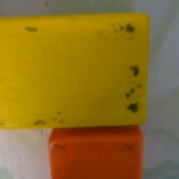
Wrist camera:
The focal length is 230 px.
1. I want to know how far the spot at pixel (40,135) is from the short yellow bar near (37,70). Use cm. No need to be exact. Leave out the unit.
3
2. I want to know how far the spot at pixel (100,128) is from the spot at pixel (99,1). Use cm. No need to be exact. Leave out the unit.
4
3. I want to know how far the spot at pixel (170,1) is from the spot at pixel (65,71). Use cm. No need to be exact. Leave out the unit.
4
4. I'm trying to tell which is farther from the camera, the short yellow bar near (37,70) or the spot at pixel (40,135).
spot at pixel (40,135)
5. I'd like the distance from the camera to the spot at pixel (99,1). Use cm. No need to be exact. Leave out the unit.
7
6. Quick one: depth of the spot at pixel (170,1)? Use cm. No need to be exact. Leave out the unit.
7
